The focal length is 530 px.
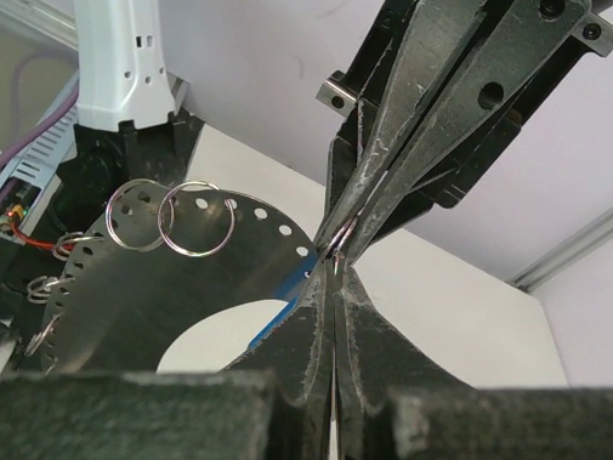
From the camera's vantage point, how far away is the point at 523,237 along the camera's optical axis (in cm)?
94.8

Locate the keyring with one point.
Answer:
[192, 254]

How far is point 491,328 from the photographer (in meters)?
0.830

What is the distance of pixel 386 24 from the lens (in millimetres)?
198

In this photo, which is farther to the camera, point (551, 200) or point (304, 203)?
point (551, 200)

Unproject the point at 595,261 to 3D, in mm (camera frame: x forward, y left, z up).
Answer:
(908, -519, -57)

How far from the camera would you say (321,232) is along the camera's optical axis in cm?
16.7

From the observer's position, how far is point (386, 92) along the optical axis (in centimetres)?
17.1

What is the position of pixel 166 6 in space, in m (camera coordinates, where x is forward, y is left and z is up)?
(0.685, 0.181, 0.291)

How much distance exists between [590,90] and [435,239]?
36.4 cm

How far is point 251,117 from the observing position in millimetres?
796

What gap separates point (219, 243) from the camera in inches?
6.30

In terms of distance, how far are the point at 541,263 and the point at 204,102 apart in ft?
2.254

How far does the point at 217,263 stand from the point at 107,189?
30.8 centimetres

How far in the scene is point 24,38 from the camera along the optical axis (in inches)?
25.15

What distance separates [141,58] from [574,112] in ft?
2.104

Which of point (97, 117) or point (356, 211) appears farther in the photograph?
point (97, 117)

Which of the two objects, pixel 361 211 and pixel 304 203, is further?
pixel 304 203
